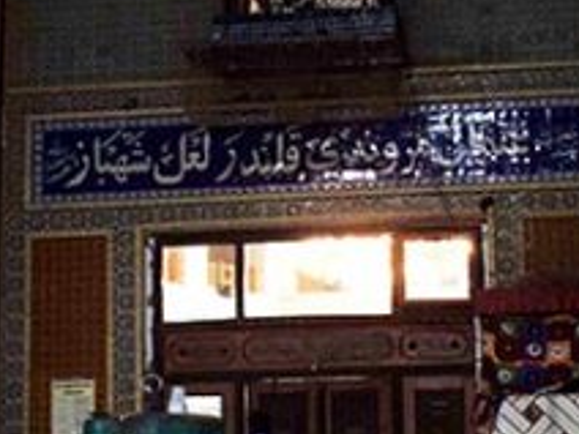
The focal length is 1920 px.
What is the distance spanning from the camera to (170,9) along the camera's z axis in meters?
14.6

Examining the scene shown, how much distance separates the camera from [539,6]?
14255 millimetres

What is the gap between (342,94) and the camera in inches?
564

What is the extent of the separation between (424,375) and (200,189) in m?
2.15

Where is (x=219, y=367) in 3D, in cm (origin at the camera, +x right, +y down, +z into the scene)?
(-52, 111, 1421)

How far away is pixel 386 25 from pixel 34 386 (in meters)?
3.66

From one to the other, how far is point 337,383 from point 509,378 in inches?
66.8

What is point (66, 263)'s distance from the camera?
46.7 feet

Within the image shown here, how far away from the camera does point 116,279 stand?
46.6 ft

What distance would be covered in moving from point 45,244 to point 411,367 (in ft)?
9.39

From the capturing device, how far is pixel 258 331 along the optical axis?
14.3 m

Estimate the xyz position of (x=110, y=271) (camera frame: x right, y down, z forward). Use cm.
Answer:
(-132, 40, 1420)

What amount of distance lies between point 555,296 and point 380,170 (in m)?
1.99

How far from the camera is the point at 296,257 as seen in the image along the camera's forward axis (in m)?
14.4

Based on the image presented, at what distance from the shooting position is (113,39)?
14626 mm

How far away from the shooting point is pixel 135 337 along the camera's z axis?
1412 centimetres

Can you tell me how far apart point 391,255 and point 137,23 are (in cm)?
261

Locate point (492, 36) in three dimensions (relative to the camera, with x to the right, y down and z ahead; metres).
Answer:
(1.50, -1.33, 14.25)
